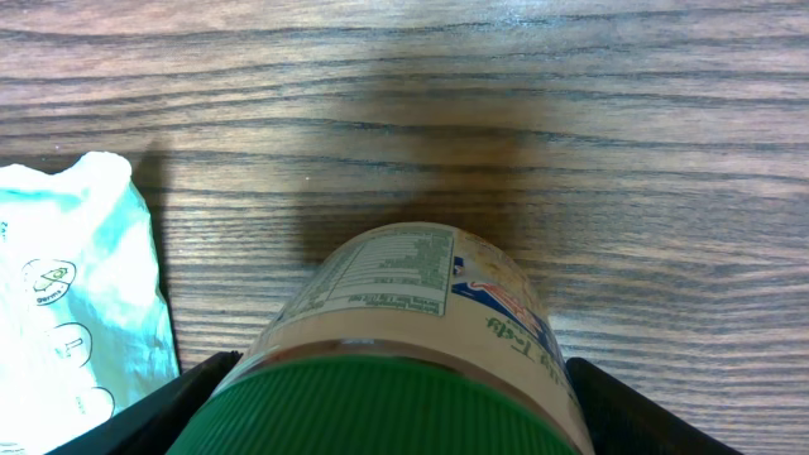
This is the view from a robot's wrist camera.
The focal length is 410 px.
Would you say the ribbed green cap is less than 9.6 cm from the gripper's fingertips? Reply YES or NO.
YES.
